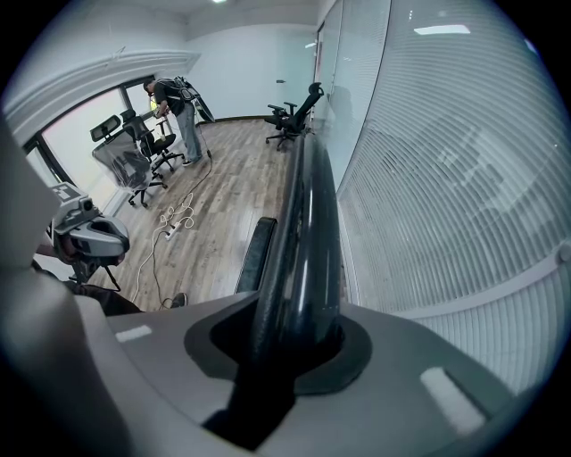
| 3D dist the point at (189,261) to the point at (180,186) | 1.3 m |
| the point at (393,201) z distance from camera | 0.6 m |
| larger camera distance the point at (348,270) or the point at (202,128) | the point at (202,128) |
